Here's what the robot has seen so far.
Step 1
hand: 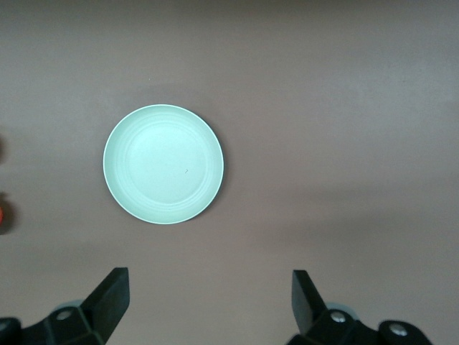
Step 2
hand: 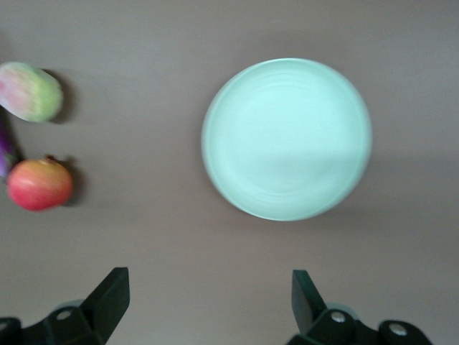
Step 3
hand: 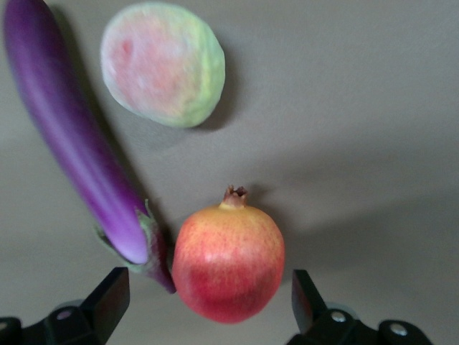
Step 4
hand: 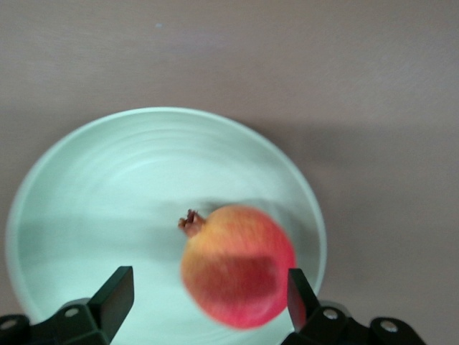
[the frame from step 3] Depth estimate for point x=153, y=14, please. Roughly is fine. 0.15 meters
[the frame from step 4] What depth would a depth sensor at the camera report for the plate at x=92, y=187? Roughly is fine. 0.20 meters
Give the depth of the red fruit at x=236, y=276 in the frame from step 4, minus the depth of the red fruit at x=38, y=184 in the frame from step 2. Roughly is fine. -0.22 meters
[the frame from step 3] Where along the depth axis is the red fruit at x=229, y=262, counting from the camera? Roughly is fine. 0.16 meters
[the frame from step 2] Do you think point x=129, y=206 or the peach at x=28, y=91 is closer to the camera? the peach at x=28, y=91
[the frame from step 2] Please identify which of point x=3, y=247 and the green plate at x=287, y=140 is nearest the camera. the green plate at x=287, y=140
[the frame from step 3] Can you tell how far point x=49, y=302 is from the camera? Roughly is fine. 0.26 meters
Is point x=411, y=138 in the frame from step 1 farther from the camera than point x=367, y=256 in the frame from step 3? yes
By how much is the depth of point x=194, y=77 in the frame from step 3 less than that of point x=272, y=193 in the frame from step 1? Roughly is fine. 0.40 meters
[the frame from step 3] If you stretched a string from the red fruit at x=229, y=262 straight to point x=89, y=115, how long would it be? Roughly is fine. 0.15 meters
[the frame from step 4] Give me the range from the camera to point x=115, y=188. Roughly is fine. 0.21 meters
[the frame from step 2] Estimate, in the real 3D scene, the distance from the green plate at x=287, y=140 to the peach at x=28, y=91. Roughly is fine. 0.35 meters
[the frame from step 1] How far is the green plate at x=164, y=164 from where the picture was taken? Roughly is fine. 0.54 meters
